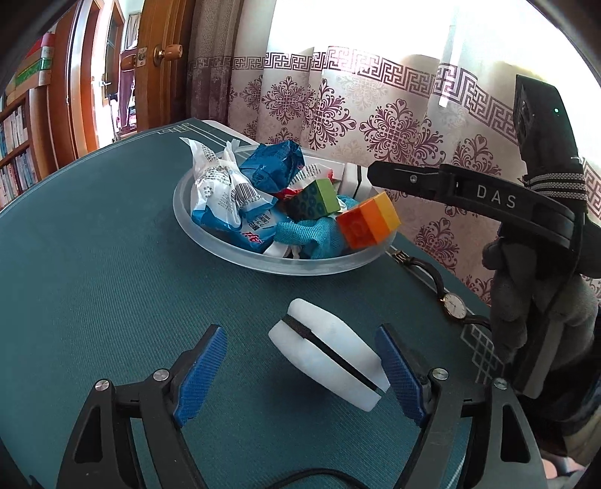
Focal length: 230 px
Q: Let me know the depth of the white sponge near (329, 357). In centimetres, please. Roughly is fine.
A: It's roughly 10 centimetres from the lens.
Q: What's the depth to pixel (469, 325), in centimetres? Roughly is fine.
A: I'd estimate 18 centimetres.
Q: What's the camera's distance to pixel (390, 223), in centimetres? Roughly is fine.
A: Roughly 17 centimetres.
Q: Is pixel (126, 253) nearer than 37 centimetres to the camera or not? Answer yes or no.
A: yes
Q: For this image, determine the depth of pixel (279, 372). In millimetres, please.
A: It's roughly 133 millimetres from the lens.
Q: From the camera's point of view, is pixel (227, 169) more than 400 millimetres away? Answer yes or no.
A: no
